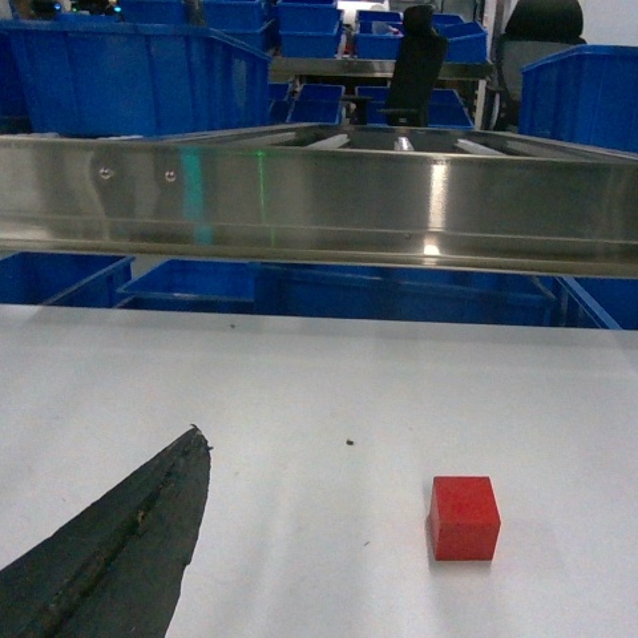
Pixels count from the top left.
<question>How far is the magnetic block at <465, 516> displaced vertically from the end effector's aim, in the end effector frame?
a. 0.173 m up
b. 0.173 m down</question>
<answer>b.</answer>
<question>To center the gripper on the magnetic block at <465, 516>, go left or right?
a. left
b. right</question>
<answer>b.</answer>
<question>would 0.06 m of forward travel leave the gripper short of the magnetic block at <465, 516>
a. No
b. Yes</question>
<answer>b.</answer>
